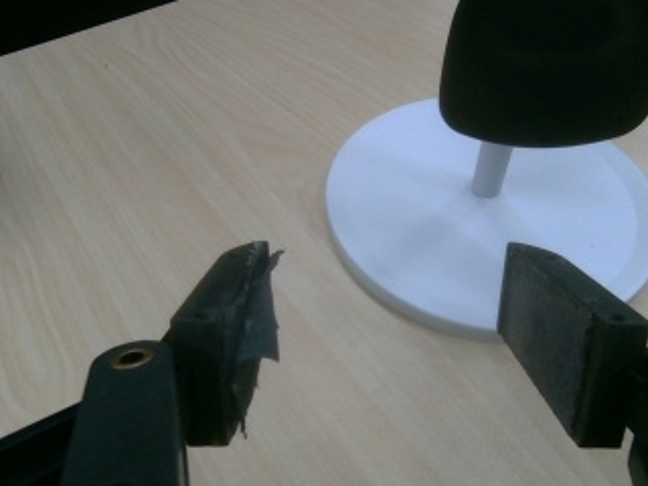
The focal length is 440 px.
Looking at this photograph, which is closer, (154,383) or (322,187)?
(154,383)

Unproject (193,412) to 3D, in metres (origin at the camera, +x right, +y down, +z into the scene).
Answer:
(-0.021, 0.028, 0.073)

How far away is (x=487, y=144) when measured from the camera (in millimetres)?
252

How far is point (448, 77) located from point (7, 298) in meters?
0.275

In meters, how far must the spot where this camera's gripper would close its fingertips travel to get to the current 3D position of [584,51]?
0.113

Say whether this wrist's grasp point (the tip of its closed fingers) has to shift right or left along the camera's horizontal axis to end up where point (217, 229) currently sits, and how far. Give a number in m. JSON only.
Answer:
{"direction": "left", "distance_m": 0.083}

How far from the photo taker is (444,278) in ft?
0.788

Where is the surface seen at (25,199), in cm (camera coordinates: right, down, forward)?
(-21.3, -3.1, 32.3)

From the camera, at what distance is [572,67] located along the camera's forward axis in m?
0.153

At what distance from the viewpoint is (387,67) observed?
15.68 inches

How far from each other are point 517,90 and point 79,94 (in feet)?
1.281

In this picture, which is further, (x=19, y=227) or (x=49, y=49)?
(x=49, y=49)

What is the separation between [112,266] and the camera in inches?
10.93

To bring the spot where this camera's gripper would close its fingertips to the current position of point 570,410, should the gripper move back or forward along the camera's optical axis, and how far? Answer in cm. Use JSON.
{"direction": "back", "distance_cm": 3.8}

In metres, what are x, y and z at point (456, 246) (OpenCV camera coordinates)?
(0.078, 0.002, 0.253)

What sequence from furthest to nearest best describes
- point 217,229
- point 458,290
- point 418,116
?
point 418,116, point 217,229, point 458,290

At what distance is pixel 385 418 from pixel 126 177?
250 millimetres

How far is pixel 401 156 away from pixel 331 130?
71 millimetres

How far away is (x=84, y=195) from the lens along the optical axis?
320 mm

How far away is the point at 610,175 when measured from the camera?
27.9 centimetres

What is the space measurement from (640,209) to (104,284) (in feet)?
1.080

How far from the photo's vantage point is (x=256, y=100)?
1.246ft

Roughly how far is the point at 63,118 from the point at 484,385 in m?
0.388

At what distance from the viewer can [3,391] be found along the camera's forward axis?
232 millimetres

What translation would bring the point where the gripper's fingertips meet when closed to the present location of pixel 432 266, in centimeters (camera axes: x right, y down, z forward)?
(4.7, 0.7, 13.4)

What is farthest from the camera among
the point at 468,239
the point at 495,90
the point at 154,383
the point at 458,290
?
the point at 468,239

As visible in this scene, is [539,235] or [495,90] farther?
[539,235]
